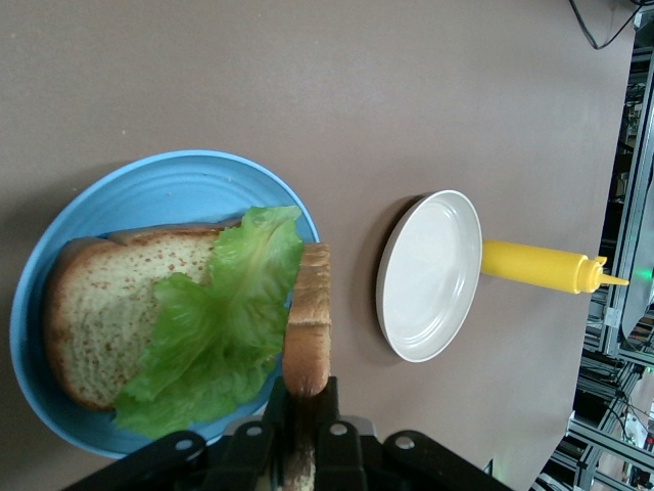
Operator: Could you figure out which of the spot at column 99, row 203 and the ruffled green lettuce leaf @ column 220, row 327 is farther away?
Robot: Looks like the ruffled green lettuce leaf @ column 220, row 327.
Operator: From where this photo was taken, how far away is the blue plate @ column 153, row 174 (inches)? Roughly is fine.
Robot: That's 9 inches.
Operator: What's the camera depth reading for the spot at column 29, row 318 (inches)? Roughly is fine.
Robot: I'd say 8 inches.
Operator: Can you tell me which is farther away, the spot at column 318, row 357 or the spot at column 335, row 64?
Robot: I think the spot at column 335, row 64.
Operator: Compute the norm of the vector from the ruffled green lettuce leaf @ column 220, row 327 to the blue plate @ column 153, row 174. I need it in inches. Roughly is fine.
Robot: Looks like 4 inches.
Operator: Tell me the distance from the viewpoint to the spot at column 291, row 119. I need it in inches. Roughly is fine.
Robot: The camera is 12 inches from the spot at column 291, row 119.
